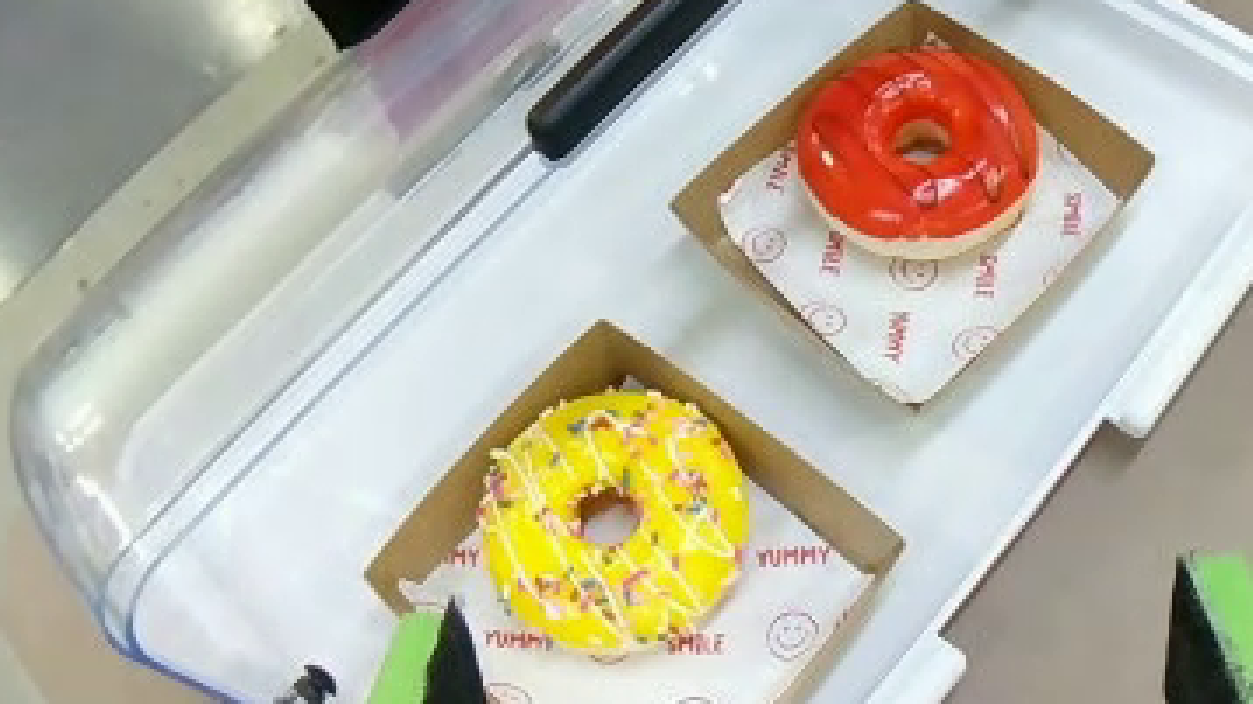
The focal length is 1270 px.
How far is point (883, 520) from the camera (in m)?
0.421
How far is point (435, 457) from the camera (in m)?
0.473
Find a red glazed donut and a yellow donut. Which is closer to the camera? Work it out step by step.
Red glazed donut: pixel (918, 145), depth ≈ 49.8 cm
Yellow donut: pixel (645, 450), depth ≈ 43.2 cm
Compare the depths: 43.2 < 49.8
Closer: yellow donut
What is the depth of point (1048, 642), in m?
0.419
